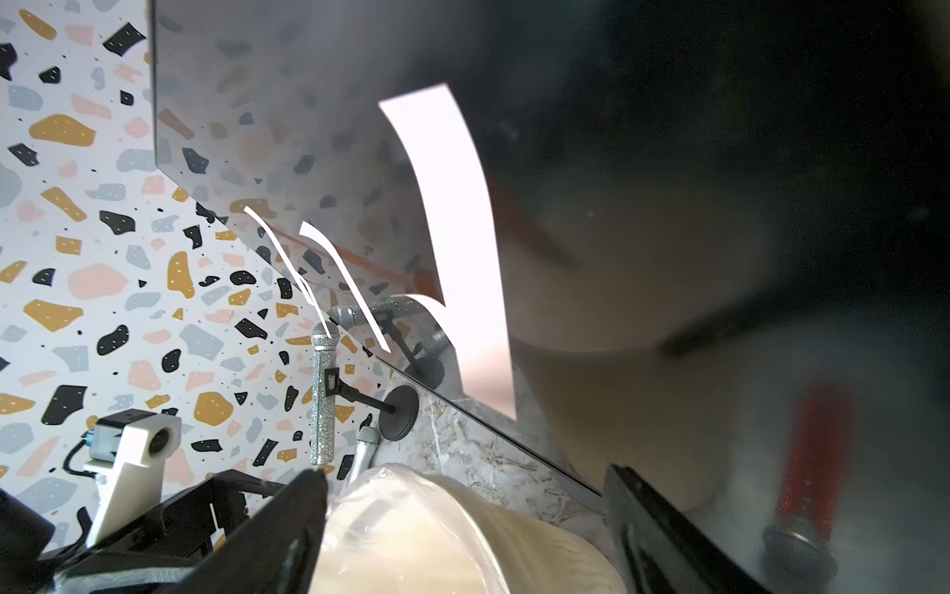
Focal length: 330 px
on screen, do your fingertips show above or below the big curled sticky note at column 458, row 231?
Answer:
below
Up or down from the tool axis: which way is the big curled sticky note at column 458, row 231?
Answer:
up
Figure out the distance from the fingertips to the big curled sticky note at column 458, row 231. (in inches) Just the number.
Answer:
2.6
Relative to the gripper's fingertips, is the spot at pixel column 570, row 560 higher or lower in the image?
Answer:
lower
